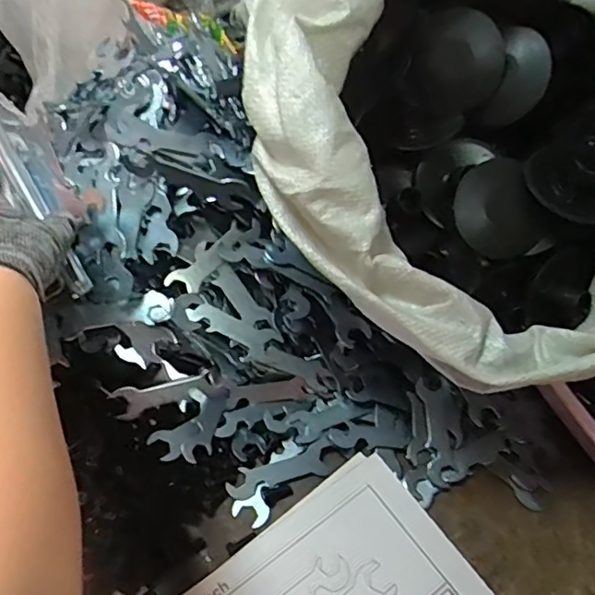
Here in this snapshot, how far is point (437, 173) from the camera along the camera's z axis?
44.9 centimetres

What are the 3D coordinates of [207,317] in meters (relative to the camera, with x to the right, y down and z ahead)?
(-0.076, 0.017, 0.474)

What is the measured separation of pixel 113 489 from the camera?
0.428 metres

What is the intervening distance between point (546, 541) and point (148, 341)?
358 millimetres

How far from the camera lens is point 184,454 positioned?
440 millimetres

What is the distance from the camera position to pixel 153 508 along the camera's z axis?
0.431 meters

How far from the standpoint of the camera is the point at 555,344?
1.239 ft

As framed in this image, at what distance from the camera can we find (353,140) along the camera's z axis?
0.365 m

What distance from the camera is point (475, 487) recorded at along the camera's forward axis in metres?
0.465

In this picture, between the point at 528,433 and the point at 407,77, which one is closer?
the point at 407,77

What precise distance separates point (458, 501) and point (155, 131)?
0.385 metres

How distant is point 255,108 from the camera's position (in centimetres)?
37.3

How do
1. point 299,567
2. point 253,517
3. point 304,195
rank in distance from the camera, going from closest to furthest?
point 304,195 → point 299,567 → point 253,517

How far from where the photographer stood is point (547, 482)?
46.4 centimetres

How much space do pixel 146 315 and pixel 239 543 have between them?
0.639 ft

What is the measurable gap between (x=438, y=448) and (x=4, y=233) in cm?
36.6

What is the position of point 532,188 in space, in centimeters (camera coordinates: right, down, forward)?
(16.6, -7.6, 40.0)

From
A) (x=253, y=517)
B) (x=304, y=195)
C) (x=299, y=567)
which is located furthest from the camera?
(x=253, y=517)

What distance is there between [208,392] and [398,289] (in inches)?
7.91

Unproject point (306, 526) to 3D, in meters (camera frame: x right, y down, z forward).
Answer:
(0.007, 0.178, 0.429)

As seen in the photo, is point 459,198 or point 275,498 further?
point 275,498

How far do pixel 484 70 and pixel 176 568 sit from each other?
17.48 inches
